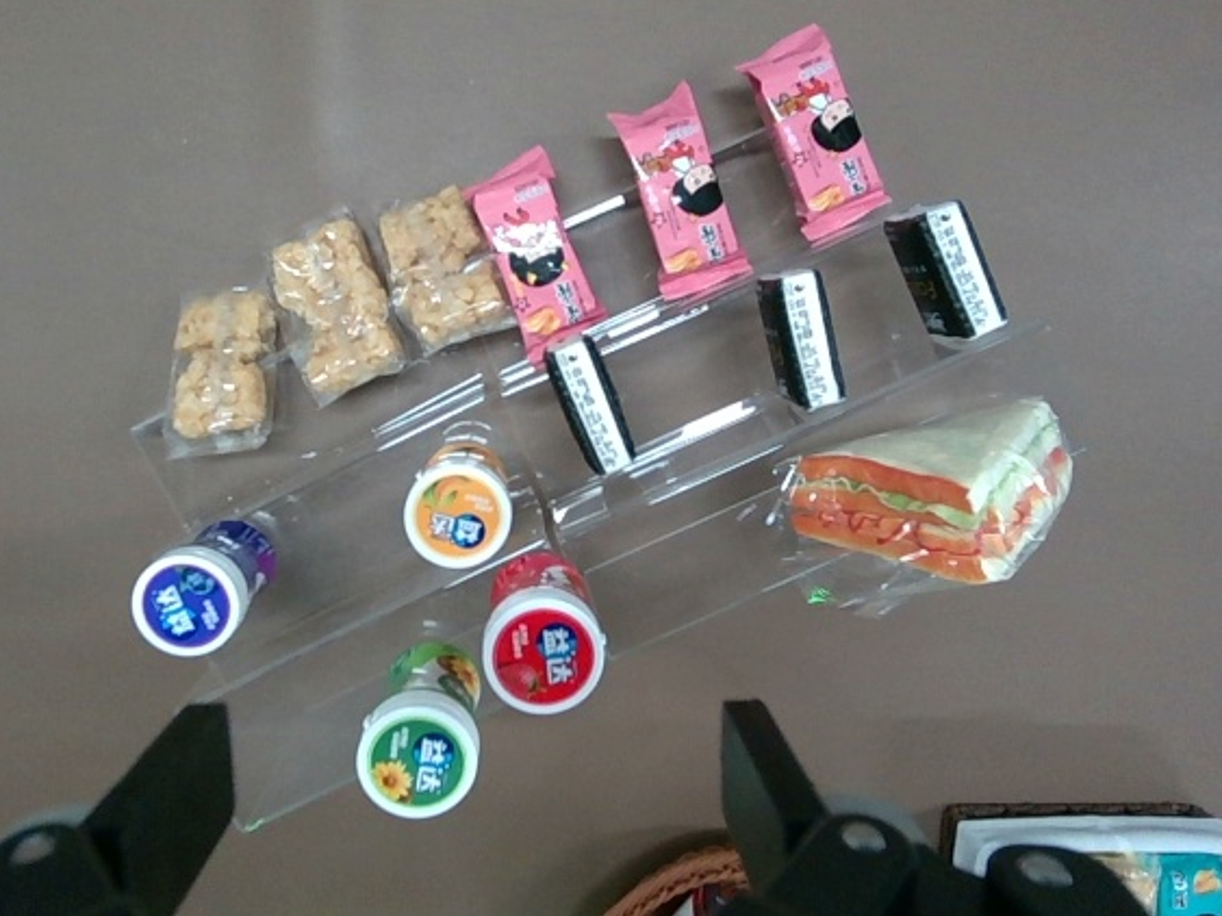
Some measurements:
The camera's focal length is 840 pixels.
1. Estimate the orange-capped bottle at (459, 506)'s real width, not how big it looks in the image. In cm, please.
5.4 centimetres
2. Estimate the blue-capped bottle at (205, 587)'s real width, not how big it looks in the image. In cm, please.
5.3 centimetres
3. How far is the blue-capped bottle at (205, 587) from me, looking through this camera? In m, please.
0.426 metres
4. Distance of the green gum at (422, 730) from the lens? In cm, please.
37.5 centimetres
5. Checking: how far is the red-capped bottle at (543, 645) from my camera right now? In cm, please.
37.1 centimetres
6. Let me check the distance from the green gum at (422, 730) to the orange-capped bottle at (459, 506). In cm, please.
10.9 centimetres
